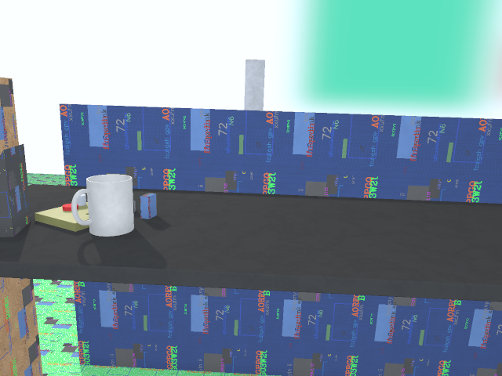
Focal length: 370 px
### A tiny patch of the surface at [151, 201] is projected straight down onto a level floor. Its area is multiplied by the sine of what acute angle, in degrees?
0 deg

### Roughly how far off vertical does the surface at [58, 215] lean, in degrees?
88 deg

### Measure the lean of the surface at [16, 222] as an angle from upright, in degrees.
0 deg

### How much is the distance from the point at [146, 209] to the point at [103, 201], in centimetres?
14 cm

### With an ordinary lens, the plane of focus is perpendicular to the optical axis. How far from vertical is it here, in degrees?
13 deg

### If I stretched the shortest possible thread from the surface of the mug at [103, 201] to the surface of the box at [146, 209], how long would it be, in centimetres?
5 cm

